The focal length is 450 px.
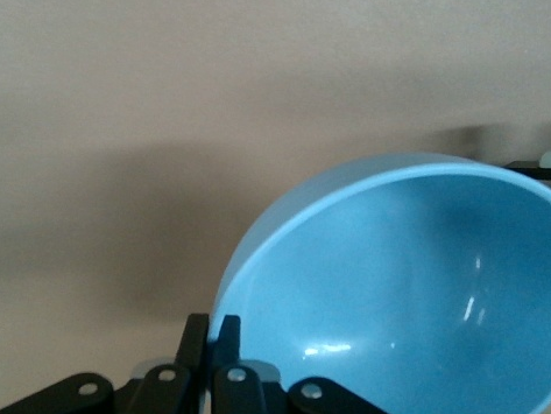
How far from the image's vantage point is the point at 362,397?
0.204 m

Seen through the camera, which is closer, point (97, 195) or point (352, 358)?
point (352, 358)

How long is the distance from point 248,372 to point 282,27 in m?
0.231

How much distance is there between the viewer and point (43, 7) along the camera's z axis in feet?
0.828

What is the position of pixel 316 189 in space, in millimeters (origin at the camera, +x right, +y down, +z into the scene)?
(12, -6, 143)

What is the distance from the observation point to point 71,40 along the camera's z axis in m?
0.262

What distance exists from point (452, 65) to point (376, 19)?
66 millimetres

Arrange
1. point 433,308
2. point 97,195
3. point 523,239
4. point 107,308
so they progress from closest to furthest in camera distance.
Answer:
point 523,239, point 433,308, point 97,195, point 107,308

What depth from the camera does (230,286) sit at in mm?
139

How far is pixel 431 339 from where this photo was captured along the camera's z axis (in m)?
0.208

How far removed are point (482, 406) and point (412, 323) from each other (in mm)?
40

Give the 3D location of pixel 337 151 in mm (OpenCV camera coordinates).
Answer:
(43, -40, 324)

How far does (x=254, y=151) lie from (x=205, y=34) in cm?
8.3

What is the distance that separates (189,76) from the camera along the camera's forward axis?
0.284 m

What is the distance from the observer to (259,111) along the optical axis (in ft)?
0.991

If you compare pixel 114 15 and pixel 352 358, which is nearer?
pixel 352 358

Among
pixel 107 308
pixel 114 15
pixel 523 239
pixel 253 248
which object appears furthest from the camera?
pixel 107 308

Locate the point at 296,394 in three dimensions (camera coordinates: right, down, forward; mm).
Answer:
(5, 46, 113)

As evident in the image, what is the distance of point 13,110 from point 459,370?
0.283 m

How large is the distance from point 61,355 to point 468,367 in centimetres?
27.9

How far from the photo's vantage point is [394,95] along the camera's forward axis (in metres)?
0.319

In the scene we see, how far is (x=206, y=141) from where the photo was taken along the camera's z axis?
30.1cm

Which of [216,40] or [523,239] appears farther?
[216,40]
